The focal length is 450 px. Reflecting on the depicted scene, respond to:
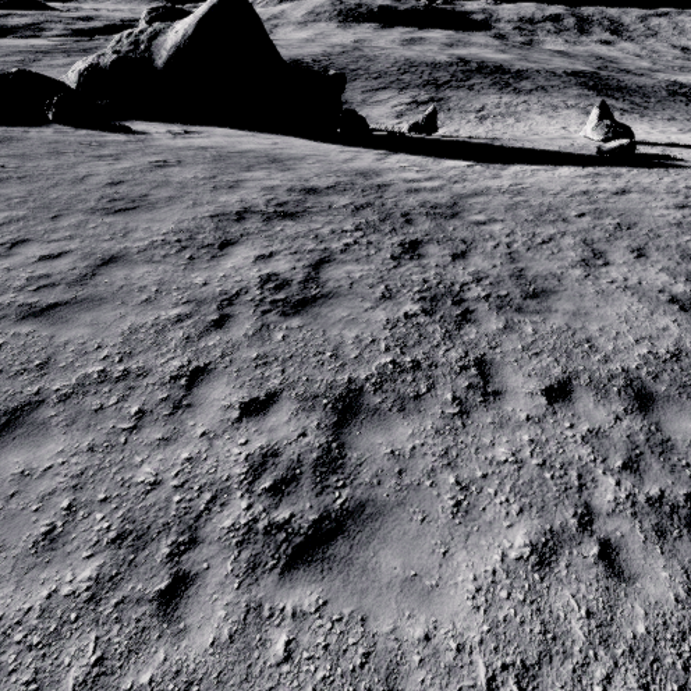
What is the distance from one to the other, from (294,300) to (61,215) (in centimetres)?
640

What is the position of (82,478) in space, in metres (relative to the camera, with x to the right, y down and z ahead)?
(-2.86, 1.43, 4.84)

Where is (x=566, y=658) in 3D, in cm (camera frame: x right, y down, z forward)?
(179, 254, 387)

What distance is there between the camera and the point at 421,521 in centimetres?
473

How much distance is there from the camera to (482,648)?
3882 millimetres

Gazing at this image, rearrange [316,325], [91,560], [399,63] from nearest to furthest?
[91,560], [316,325], [399,63]

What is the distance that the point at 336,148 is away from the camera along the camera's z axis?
18.1m

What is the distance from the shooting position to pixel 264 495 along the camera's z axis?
4837mm

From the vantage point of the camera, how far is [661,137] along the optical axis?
26.7 m

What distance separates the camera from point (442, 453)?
17.8 ft

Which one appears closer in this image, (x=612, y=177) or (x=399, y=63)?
(x=612, y=177)

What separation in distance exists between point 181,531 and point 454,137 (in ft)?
82.1

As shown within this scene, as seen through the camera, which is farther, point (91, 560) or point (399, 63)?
point (399, 63)

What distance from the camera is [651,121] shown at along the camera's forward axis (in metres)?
44.7

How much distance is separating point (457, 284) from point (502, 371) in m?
2.42

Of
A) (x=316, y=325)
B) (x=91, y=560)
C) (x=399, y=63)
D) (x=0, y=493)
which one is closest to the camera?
(x=91, y=560)

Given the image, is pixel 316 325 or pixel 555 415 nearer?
pixel 555 415

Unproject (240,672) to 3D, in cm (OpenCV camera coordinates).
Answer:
(-83, 254, 363)

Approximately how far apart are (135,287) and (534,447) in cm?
679

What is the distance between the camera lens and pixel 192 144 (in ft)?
51.1

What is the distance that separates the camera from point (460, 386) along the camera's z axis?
633 centimetres

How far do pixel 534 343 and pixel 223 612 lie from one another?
5700 mm

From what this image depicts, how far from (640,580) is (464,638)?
184 cm
